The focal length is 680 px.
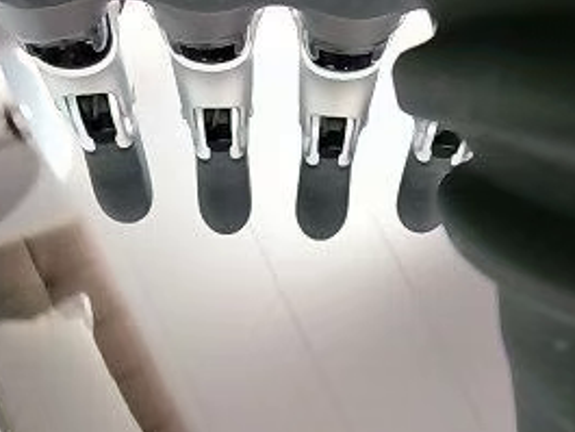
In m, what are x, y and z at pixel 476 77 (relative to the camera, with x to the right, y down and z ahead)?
(0.016, -0.011, 0.064)

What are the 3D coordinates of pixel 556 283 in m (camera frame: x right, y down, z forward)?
(0.025, 0.006, 0.064)

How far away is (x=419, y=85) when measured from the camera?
72 mm

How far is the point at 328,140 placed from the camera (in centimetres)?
18.3

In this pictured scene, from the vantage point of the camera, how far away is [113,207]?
18.5 cm

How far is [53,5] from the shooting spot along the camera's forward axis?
102 mm

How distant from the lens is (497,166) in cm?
6.9

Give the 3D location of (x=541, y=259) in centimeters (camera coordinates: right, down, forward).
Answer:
(2.4, 0.4, 6.5)

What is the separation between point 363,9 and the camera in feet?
0.307

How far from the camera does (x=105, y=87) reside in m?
0.149

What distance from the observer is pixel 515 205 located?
0.068 metres

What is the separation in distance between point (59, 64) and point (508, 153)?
9.9 centimetres

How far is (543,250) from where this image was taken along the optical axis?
6.5 cm
